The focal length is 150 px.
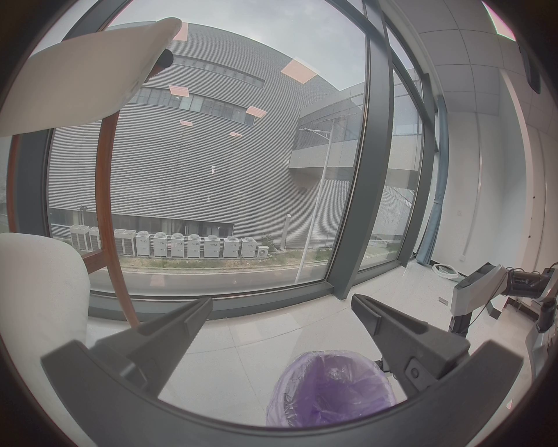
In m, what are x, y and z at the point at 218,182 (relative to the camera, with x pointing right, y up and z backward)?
(-0.215, 0.145, -0.499)

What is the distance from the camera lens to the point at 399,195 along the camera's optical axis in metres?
1.18

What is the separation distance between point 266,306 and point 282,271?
19.1 cm

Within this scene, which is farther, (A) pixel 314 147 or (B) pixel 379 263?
(B) pixel 379 263

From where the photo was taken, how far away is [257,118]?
19.57 inches

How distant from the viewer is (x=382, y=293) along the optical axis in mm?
941

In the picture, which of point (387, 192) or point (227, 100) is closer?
point (227, 100)

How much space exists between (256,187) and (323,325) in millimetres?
671

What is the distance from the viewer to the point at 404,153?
1076 millimetres

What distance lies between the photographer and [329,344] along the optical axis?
0.49m

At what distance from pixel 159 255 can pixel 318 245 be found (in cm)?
74.6

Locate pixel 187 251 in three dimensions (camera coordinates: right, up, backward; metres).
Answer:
(-0.345, -0.101, -0.505)

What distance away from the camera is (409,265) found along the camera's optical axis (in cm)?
173.9

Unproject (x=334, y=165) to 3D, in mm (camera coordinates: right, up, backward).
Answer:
(286, 300, -715)

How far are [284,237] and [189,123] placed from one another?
0.59 meters

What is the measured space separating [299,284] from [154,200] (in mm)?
778

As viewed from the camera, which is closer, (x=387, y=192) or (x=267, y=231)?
(x=267, y=231)

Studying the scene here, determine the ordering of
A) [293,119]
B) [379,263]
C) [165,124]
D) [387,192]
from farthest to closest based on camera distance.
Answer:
[379,263], [387,192], [293,119], [165,124]

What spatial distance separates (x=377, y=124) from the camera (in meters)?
0.65

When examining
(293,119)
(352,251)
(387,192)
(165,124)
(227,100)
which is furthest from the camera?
(387,192)

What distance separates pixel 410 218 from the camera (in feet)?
4.99

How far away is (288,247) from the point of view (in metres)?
0.72

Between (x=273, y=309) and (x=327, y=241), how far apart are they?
17.99 inches
